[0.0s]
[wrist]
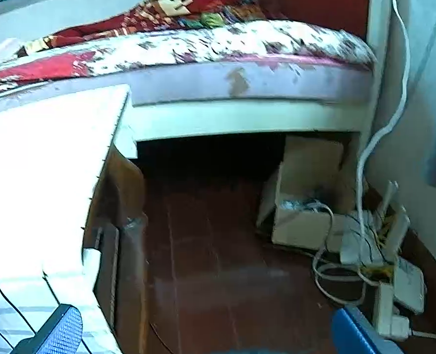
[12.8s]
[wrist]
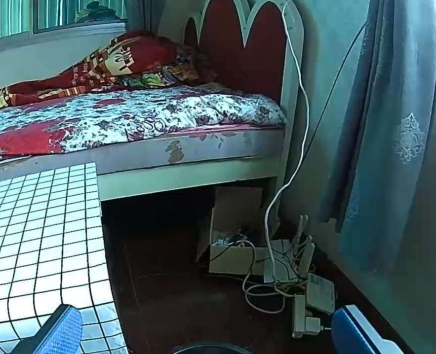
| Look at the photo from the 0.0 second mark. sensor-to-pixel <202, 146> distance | 50.8 inches |
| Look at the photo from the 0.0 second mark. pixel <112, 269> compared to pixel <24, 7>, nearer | Pixel <112, 269> |
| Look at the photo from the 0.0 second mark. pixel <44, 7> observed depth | 64.6 inches |
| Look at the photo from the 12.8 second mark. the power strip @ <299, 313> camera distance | 32.3 inches |
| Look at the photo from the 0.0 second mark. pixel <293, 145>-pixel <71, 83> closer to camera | Pixel <71, 83> |
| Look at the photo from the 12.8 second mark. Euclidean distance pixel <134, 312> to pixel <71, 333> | 34.4 inches |
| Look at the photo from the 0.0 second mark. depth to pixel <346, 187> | 33.7 inches |
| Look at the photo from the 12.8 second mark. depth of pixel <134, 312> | 33.8 inches |
